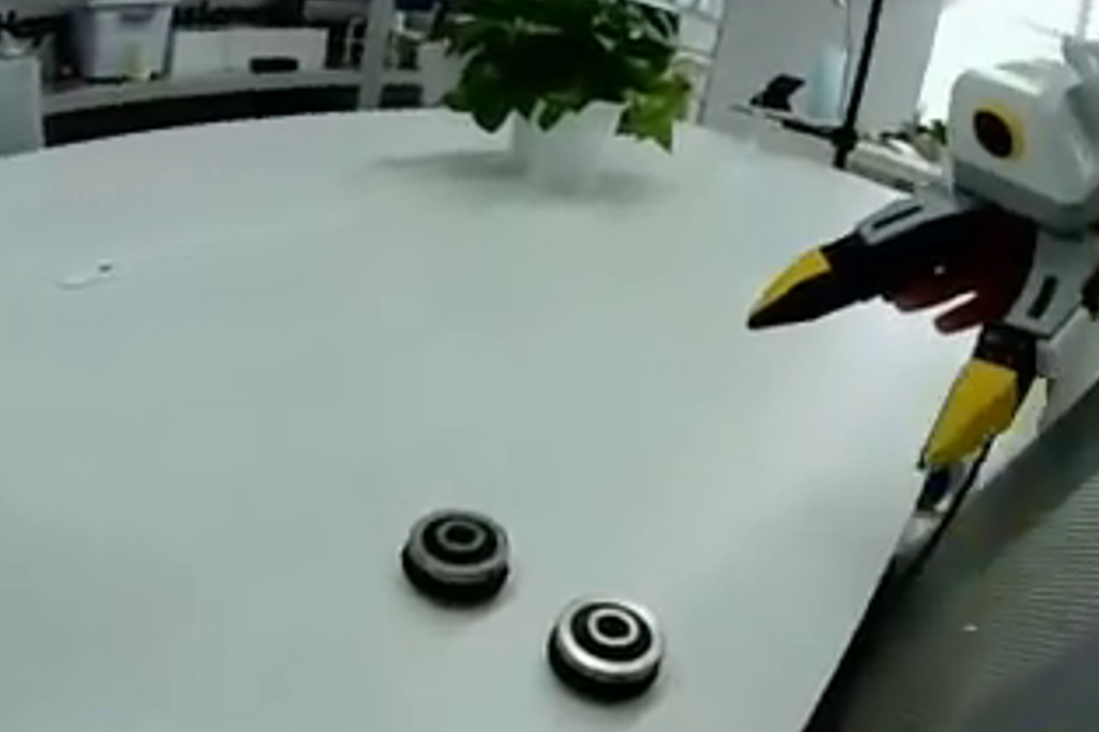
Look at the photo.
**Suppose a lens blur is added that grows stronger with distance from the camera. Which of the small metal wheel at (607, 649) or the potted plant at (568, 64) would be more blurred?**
the potted plant

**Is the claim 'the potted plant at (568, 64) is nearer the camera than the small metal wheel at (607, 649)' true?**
no

